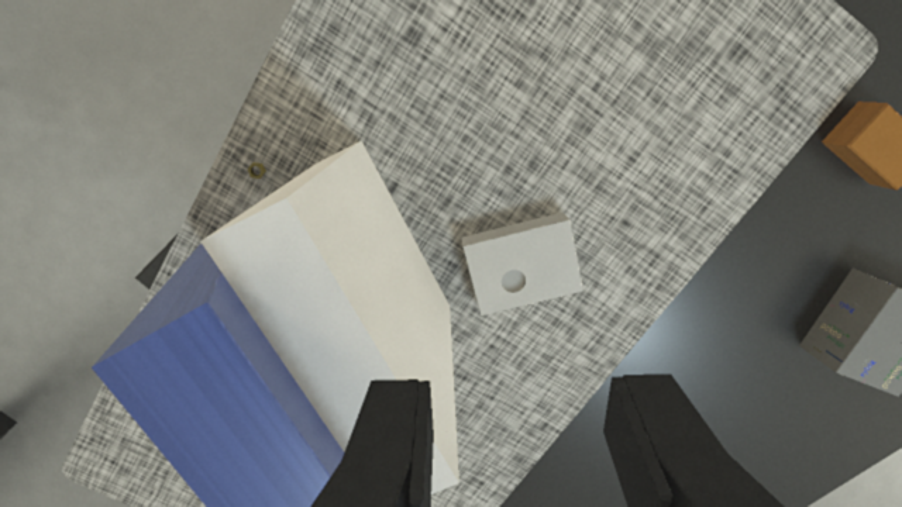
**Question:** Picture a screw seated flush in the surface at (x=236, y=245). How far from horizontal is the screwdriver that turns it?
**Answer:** 90 degrees

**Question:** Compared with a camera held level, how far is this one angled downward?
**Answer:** 71 degrees

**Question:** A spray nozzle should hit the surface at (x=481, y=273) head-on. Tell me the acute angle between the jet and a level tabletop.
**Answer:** 90 degrees

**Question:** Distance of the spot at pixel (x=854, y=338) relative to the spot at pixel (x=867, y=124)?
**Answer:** 14.4 centimetres

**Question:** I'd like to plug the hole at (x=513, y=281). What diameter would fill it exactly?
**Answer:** 1.7 centimetres

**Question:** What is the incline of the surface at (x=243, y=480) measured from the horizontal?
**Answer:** 21 degrees

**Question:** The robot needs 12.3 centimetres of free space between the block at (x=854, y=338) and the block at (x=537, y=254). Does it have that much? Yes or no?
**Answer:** yes

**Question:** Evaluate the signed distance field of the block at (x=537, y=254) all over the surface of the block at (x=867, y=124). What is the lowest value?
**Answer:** 17.6 centimetres

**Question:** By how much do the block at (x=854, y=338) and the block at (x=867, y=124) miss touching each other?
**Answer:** 6.2 centimetres

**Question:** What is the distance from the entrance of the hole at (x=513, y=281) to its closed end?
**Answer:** 0.5 centimetres

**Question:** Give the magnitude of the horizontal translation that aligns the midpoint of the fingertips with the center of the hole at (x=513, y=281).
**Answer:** 8.0 centimetres

